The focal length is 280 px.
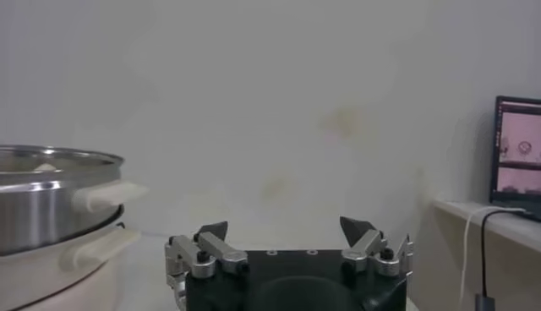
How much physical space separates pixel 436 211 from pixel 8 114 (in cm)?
107.8

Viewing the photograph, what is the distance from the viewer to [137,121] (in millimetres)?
680

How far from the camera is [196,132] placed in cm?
68.0

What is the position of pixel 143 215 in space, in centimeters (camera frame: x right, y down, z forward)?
(-32.0, 13.7, 68.7)

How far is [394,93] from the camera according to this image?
0.674 meters

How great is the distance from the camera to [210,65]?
67.0cm

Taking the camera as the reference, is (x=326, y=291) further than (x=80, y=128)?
No

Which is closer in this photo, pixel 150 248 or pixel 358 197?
pixel 150 248

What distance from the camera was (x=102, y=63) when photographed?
26.52 inches

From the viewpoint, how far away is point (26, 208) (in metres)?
0.254

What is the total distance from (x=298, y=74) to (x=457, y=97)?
39.4 cm

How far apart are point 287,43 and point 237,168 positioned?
0.324m

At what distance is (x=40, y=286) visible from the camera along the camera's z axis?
0.894 ft

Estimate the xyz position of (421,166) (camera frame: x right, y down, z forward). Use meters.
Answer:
(0.369, 0.013, 0.687)

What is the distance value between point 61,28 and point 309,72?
0.612 metres

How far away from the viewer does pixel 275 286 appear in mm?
132

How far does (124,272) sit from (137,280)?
4.2cm

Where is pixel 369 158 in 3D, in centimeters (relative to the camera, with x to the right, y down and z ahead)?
(23.9, -0.5, 68.5)

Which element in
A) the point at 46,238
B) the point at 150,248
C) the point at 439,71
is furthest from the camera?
the point at 439,71

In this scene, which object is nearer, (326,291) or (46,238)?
(326,291)

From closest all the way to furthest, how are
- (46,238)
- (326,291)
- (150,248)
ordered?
(326,291)
(46,238)
(150,248)

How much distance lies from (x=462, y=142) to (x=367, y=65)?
0.305 m

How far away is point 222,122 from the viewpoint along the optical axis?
0.678 meters
